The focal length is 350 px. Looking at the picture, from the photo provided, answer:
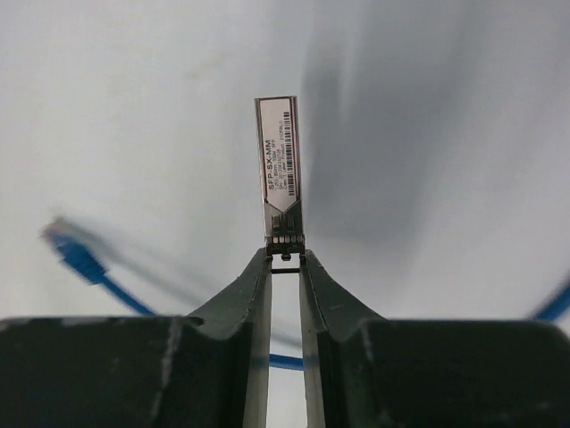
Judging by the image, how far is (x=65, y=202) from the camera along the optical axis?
7.71 inches

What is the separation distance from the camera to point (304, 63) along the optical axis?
135 mm

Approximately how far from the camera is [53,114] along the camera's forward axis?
17.5 centimetres

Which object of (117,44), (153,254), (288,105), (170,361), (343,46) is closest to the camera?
(170,361)

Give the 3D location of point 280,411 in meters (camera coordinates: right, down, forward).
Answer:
(-0.002, 0.124, 0.217)

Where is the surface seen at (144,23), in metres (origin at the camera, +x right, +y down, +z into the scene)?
(-0.059, -0.080, 0.146)

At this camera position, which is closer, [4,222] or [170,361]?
[170,361]

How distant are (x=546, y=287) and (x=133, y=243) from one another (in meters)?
0.201

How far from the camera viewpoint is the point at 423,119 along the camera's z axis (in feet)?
0.431

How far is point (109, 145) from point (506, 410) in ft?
0.611

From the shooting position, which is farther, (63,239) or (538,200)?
(63,239)

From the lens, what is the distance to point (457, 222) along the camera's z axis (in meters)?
0.143

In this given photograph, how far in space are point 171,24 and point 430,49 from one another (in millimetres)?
102

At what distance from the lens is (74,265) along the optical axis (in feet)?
0.608

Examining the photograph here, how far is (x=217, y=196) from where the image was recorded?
0.168 m

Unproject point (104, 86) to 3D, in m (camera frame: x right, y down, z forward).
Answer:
(-0.083, -0.059, 0.162)

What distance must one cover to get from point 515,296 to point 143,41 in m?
0.194

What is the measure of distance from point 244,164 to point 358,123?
0.175ft

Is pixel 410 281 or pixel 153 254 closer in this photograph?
pixel 410 281

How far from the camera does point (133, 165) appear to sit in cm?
17.4

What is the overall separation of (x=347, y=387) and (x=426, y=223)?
11.3 cm

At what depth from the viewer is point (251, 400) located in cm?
6.8

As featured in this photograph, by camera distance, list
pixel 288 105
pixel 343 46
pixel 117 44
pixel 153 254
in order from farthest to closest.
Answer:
pixel 153 254 → pixel 117 44 → pixel 343 46 → pixel 288 105
